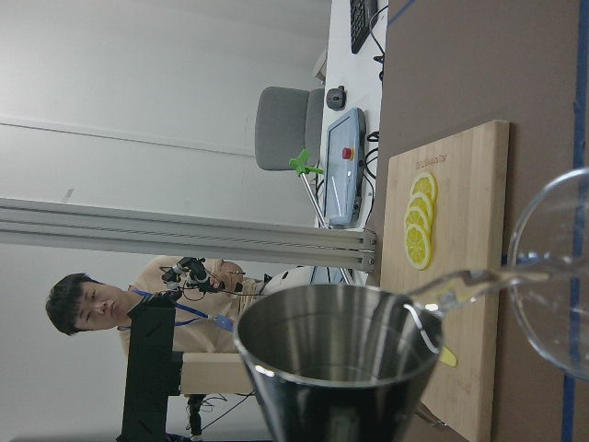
Which object lies further away from the lens, the grey chair seen at (285, 127) or the white wall seen at (138, 64)?
a. the white wall
b. the grey chair
Answer:
a
is pixel (477, 165) nearer to camera compared to pixel (126, 388)
a. No
b. Yes
Answer:
b
Pixel (66, 25) is how far from the camera?
a. 522.2 cm
b. 116.7 cm
c. 55.1 cm
d. 246.8 cm
Answer:
d
